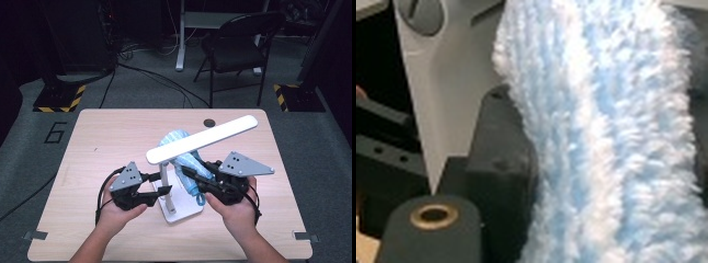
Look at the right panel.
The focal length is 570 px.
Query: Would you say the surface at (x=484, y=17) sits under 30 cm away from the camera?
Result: Yep
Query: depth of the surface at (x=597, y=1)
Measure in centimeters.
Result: Roughly 8.3 cm
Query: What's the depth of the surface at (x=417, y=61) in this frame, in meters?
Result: Roughly 0.132 m
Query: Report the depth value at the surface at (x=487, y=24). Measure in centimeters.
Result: Roughly 13.6 cm
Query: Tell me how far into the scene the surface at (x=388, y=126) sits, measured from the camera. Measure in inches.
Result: Roughly 9.2 in
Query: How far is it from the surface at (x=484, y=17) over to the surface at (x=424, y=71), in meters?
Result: Roughly 0.019 m
